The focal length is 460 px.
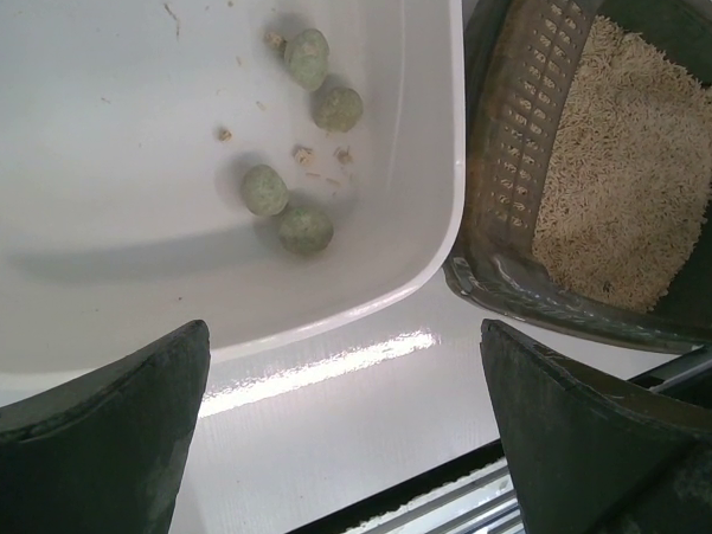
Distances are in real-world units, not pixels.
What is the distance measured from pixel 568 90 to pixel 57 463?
1.092 ft

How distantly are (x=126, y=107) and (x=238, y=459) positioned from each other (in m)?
0.23

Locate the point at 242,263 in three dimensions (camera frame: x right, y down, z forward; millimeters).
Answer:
(-73, -2, 293)

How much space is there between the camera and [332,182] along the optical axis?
312 millimetres

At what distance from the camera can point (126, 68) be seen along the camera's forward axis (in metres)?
0.25

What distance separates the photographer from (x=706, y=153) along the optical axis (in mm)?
441

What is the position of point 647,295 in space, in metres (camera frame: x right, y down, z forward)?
(0.294, 0.029, 0.464)

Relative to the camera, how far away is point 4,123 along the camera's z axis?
9.11 inches

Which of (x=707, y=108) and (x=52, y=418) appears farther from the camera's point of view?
(x=707, y=108)

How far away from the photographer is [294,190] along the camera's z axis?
30.1 centimetres

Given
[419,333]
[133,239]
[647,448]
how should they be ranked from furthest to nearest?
1. [419,333]
2. [133,239]
3. [647,448]

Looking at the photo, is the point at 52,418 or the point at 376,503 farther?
the point at 376,503

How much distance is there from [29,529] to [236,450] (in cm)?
26.3

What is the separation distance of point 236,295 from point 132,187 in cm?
8.7

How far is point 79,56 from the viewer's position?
0.790 feet

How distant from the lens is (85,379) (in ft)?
0.31

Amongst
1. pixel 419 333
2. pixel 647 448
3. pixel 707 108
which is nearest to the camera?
pixel 647 448

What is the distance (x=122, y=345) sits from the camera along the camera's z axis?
0.753ft

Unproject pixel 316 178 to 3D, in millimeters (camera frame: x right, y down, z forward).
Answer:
(-26, -59, 307)

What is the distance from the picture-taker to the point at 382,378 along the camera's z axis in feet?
1.17

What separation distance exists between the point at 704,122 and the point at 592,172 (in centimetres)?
13.9

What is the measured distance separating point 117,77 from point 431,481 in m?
0.38

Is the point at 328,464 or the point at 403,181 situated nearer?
the point at 403,181
